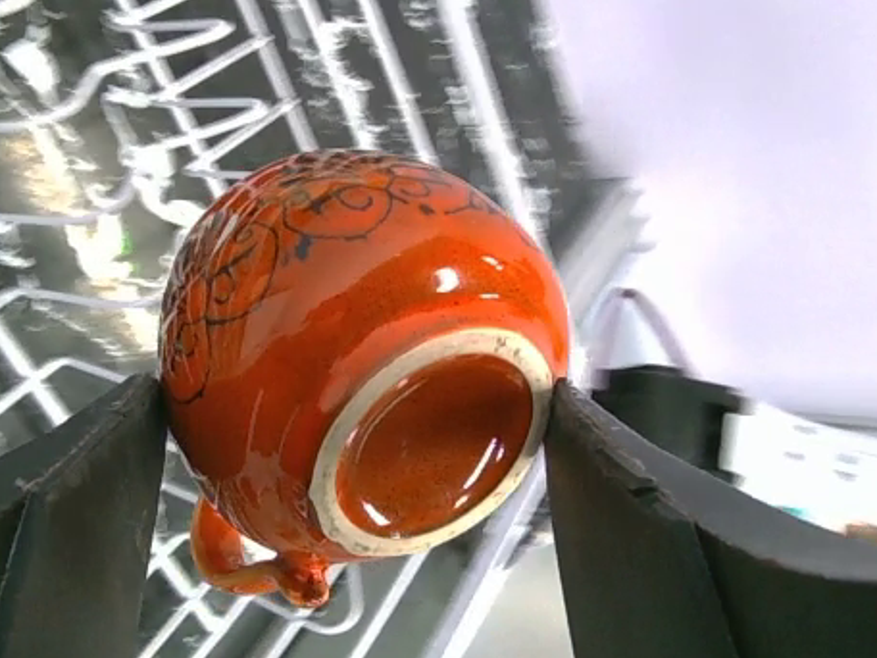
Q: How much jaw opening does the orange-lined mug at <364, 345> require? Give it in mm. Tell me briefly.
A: Width-wise, the orange-lined mug at <364, 345> comes in at 74 millimeters.
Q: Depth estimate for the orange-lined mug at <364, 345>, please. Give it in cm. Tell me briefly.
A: Along the camera's viewing axis, the orange-lined mug at <364, 345> is 11.6 centimeters out.
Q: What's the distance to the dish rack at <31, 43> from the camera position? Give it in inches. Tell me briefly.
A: The distance from the camera to the dish rack at <31, 43> is 11.1 inches.
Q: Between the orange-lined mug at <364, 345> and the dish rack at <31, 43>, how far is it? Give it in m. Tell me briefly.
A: The distance from the dish rack at <31, 43> to the orange-lined mug at <364, 345> is 0.233 meters.
